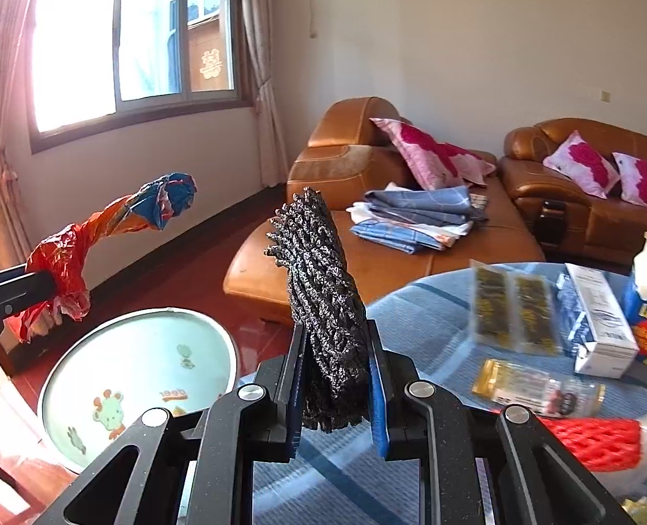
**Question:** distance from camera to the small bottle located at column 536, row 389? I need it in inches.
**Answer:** Roughly 7.3 in.

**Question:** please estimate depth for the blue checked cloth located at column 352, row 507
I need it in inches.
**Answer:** Close to 5.5 in.

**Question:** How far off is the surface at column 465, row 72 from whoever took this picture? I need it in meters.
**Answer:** 2.002 m from the camera.

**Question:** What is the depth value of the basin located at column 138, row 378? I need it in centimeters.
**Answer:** Somewhere near 33.9 cm.

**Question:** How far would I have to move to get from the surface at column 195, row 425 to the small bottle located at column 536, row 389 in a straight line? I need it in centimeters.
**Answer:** Best guess: 22.9 cm.

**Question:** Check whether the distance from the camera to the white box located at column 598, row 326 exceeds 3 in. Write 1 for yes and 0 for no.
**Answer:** 1

